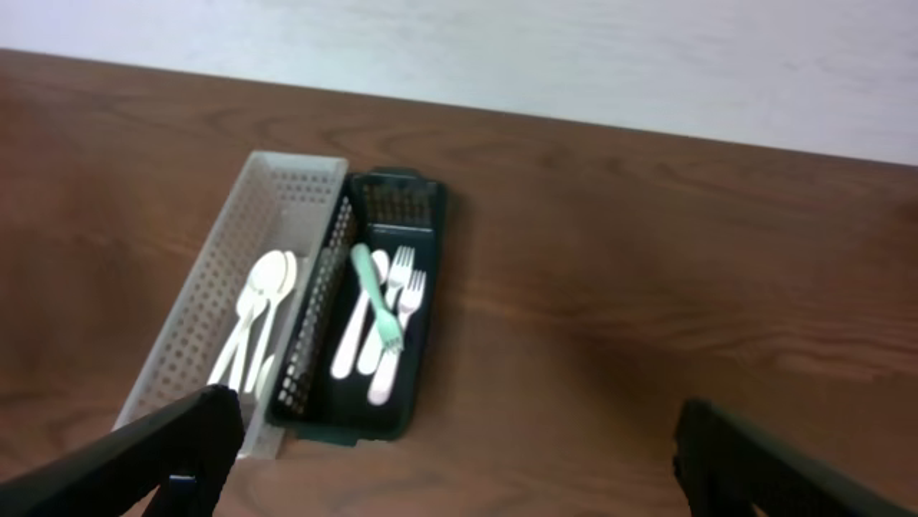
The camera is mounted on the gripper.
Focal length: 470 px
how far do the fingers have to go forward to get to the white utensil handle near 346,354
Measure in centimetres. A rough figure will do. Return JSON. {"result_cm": 35}
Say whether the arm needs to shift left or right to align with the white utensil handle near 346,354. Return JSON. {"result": "left"}
